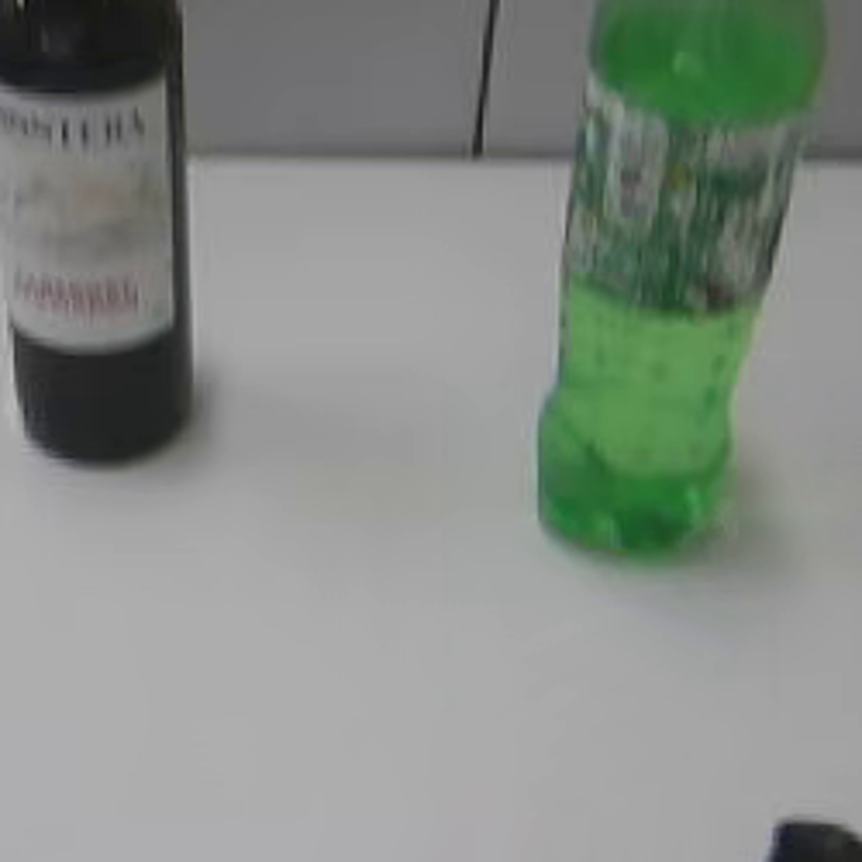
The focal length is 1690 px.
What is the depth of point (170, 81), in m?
0.49
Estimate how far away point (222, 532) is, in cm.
54.0
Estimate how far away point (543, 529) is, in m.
0.55
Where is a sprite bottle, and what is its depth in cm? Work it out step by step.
Location: (677, 205)
Endpoints: (583, 121), (798, 149)
Size in pixels = √((798 - 583)² + (149 - 121)²) = 217 px
Actual size ≈ 5.6 cm
Distance from the camera = focal length × actual size / size in pixels = 1690 × 5.6 / 217 = 43.6 cm
